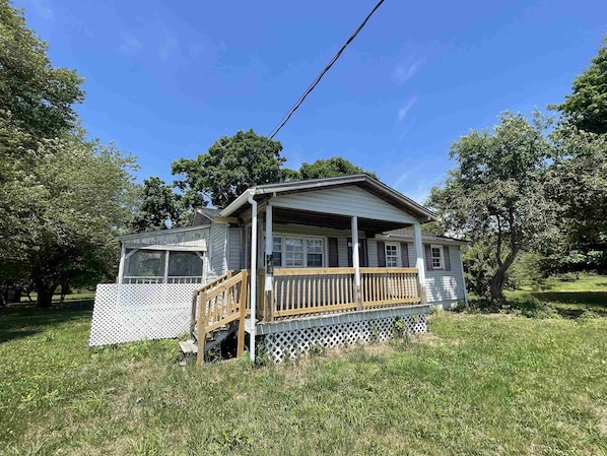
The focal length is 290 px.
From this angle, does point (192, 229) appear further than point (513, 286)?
No

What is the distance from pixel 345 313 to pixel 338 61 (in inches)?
213

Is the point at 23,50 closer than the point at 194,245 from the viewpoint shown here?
No

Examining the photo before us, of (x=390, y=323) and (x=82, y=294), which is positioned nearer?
(x=390, y=323)

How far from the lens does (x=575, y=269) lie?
18856mm

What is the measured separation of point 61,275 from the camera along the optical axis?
59.3 feet

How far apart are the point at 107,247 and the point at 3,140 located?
6.27 metres

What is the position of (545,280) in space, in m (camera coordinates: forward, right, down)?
(20.43, 17.31, 3.77)

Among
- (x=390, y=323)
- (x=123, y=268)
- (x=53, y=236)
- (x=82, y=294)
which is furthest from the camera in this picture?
(x=82, y=294)

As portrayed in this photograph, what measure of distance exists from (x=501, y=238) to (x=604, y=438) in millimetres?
10878

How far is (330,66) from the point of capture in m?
5.82

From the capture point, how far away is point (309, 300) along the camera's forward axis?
654cm

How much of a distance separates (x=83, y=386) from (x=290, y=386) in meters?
3.25

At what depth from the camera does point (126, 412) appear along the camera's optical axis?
3795 mm

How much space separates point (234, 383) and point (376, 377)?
2302mm

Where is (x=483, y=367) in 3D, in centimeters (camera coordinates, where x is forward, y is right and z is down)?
(512, 323, 249)

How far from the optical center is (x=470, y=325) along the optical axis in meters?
8.84

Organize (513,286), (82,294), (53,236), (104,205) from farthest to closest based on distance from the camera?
(82,294) → (513,286) → (104,205) → (53,236)

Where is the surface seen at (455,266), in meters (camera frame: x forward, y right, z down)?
(13.76, 7.27, 1.85)

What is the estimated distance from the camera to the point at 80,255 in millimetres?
16438

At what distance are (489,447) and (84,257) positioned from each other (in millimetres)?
19401

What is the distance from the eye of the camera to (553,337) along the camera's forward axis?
7170 millimetres

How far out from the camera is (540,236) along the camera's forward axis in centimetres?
1007
